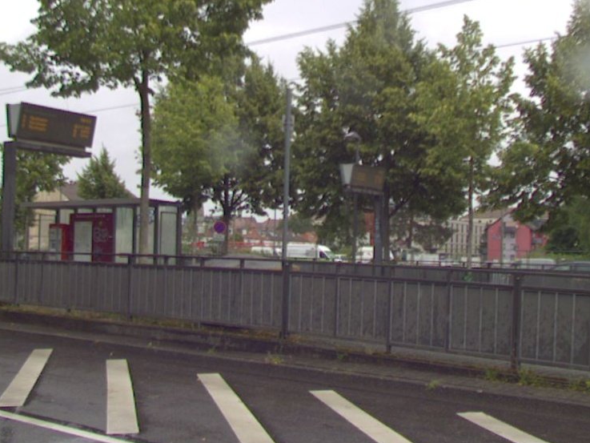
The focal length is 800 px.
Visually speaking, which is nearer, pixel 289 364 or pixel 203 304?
pixel 289 364

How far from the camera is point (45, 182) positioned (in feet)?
105

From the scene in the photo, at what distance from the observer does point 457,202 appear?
115ft

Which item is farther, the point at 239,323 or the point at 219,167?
the point at 219,167

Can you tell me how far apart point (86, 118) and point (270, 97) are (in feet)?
88.0

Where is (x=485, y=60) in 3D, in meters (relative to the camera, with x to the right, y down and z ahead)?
(4.94, -4.06, 21.17)

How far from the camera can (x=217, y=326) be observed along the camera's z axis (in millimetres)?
10204

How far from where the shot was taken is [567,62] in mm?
29185

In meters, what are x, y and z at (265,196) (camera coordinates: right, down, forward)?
(-1.49, -1.18, 39.05)

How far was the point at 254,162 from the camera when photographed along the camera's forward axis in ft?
130

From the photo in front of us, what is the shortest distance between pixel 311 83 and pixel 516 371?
1090 inches

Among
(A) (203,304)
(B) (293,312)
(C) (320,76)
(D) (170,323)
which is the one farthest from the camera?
(C) (320,76)

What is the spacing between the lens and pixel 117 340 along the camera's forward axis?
10.9 meters

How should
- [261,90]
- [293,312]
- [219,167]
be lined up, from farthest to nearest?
1. [261,90]
2. [219,167]
3. [293,312]

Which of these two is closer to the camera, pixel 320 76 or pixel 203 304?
pixel 203 304

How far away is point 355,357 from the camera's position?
8776mm

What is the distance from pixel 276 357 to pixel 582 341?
337 cm

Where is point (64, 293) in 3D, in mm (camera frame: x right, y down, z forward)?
(-3602, 1092, 12279)

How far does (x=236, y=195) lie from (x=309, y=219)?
5222mm

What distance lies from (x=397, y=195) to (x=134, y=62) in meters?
27.9

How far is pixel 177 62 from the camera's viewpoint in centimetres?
1108

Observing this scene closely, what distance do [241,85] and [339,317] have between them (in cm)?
3488

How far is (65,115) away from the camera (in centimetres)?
1431
